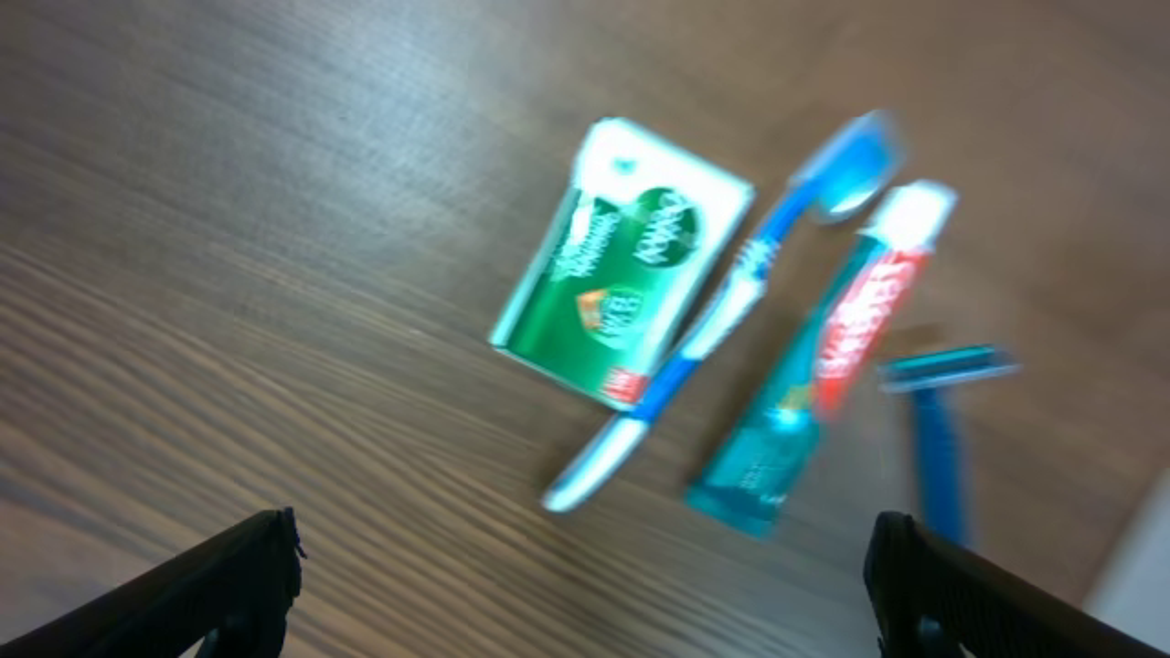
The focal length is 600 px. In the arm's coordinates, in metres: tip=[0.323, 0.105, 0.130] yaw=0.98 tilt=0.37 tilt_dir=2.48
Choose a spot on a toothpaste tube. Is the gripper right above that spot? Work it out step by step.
Toothpaste tube: pixel (741, 487)
Spot straight below the gripper: (575, 387)
Gap right in the image ≈ 0.064 m
Gap up in the image ≈ -0.038 m
Image right, in the arm's axes = (cos(yaw), sin(yaw)) = (cos(0.98), sin(0.98)) = (0.557, 0.830)
Image up, in the arm's axes = (-sin(yaw), cos(yaw)) = (-0.830, 0.557)
Move = gap right * image right + gap up * image up = 0.064 * (0.557, 0.830) + (-0.038) * (-0.830, 0.557) = (0.067, 0.032) m
Target = tip + move = (0.323, 0.105) + (0.067, 0.032) = (0.390, 0.137) m
Length of the move = sqrt(0.067^2 + 0.032^2) = 0.074 m
Lined up (within 0.02 m)? 0.074 >= 0.02, so no
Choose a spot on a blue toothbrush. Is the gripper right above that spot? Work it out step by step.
Blue toothbrush: pixel (854, 163)
Spot straight below the gripper: (575, 387)
Gap right in the image ≈ 0.101 m
Gap up in the image ≈ 0.085 m
Image right, in the arm's axes = (cos(yaw), sin(yaw)) = (cos(0.98), sin(0.98)) = (0.557, 0.830)
Image up, in the arm's axes = (-sin(yaw), cos(yaw)) = (-0.830, 0.557)
Move = gap right * image right + gap up * image up = 0.101 * (0.557, 0.830) + 0.085 * (-0.830, 0.557) = (-0.014, 0.131) m
Target = tip + move = (0.323, 0.105) + (-0.014, 0.131) = (0.309, 0.236) m
Length of the move = sqrt((-0.014)^2 + 0.131^2) = 0.132 m
Lined up (within 0.02 m)? 0.132 >= 0.02, so no
